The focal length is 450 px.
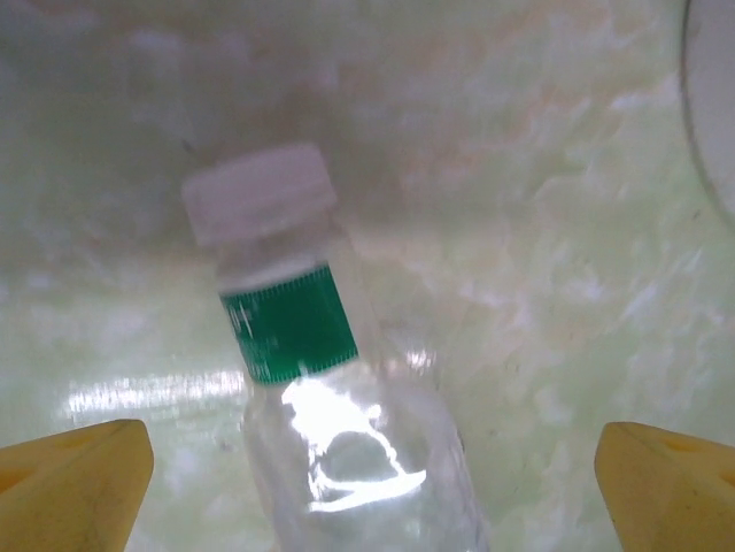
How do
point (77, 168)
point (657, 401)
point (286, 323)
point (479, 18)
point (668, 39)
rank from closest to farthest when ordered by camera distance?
point (286, 323) < point (77, 168) < point (479, 18) < point (668, 39) < point (657, 401)

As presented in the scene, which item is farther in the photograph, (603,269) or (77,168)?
(603,269)

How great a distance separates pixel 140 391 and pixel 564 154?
0.18 metres

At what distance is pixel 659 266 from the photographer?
207 mm

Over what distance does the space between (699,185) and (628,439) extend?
0.573ft

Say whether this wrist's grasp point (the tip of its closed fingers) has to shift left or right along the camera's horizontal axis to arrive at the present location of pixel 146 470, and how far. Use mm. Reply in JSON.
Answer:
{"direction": "left", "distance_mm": 47}

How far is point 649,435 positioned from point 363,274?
107mm

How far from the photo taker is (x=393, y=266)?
17.2cm

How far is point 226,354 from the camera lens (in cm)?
16.1

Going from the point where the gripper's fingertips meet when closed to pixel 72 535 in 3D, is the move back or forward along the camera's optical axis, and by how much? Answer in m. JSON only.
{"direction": "back", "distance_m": 0.023}

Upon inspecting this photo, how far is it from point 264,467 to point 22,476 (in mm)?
115

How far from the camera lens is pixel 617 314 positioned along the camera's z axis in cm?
20.6

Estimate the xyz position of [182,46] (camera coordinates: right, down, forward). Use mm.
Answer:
(-57, -70, 138)

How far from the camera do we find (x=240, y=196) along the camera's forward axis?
0.374ft

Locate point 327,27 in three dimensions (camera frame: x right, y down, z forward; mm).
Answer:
(-13, -82, 148)

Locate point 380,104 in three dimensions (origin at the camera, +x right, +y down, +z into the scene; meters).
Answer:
(0.005, -0.060, 0.158)

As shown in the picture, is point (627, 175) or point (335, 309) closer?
point (335, 309)

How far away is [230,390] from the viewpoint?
0.538 ft

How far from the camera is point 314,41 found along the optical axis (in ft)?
0.48

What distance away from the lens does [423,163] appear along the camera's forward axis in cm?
16.6

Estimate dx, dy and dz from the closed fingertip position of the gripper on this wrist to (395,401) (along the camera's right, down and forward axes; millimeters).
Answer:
(10, 21, 87)

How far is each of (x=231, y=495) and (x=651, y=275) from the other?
8.09 inches

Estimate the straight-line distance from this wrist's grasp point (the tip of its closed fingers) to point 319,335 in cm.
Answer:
3.0

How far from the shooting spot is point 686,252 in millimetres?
210

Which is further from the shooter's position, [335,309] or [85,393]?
[85,393]

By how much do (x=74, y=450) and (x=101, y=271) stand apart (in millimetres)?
84

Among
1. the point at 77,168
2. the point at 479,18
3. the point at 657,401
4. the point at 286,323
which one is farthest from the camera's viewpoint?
the point at 657,401
